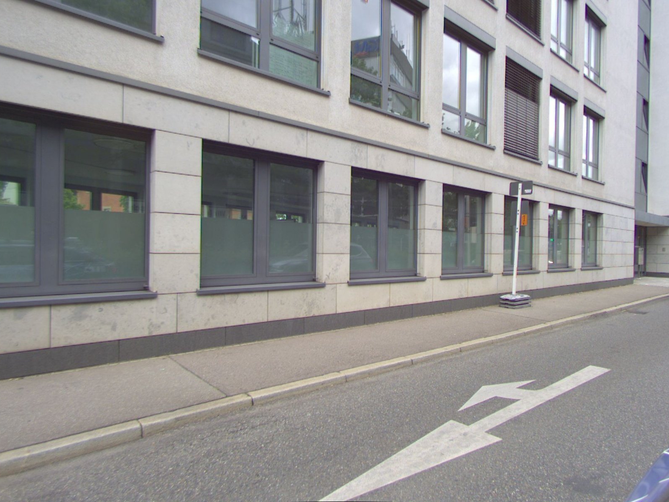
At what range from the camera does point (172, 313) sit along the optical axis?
213 inches

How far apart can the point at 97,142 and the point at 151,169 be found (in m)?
1.97

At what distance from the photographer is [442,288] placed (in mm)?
9048

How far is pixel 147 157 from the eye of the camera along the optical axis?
537cm

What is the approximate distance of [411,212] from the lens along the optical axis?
8.93m

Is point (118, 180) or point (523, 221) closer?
point (118, 180)

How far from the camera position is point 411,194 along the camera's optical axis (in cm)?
893

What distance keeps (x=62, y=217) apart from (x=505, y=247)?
31.6 feet

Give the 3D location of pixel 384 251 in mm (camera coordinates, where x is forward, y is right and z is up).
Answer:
(8166, 997, -2)

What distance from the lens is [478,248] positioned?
10586 millimetres

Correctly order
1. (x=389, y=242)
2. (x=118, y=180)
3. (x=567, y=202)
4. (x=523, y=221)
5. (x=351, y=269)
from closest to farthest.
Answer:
(x=118, y=180) < (x=351, y=269) < (x=389, y=242) < (x=523, y=221) < (x=567, y=202)

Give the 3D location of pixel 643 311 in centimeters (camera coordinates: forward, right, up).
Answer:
(1062, 803, -150)

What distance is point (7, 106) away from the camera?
4439 mm

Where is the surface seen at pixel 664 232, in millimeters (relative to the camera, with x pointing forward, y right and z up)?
(22670, 18368, 996)

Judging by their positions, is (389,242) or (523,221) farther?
(523,221)

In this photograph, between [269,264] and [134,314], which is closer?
[134,314]

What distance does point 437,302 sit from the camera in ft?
29.3

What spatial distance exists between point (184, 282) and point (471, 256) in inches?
283

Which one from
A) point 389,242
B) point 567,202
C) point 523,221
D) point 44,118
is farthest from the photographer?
point 567,202

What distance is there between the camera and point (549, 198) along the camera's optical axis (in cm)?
1235

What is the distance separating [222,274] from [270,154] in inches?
76.0

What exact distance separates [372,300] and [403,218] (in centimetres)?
187

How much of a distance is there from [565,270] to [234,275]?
443 inches
